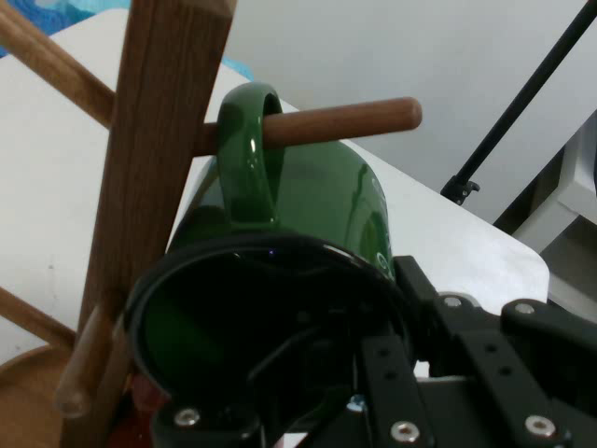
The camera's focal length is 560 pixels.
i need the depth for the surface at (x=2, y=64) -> approx. 536mm
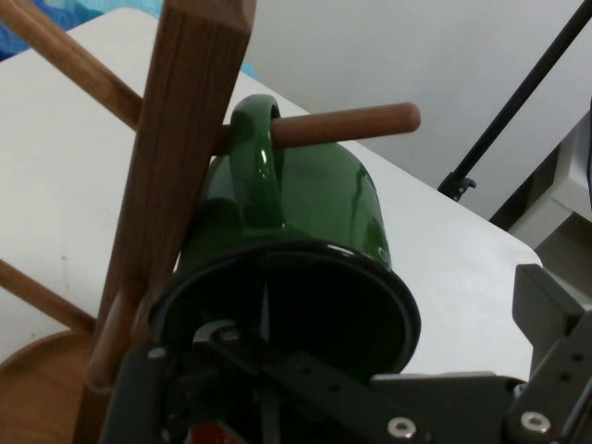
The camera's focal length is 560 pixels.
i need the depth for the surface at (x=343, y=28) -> approx. 1105mm
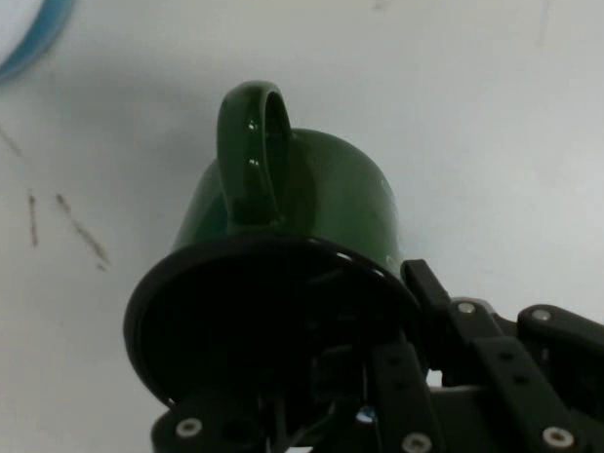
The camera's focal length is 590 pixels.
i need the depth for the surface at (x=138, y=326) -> approx. 157mm
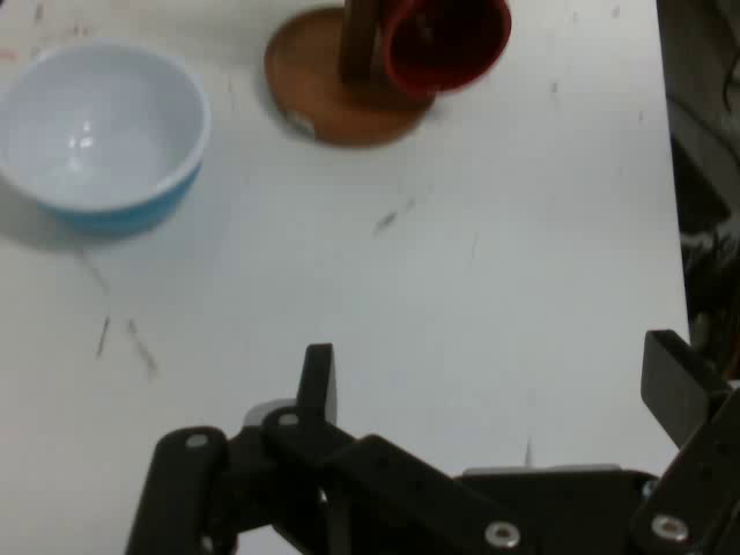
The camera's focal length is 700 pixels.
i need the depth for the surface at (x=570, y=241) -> approx. 556mm
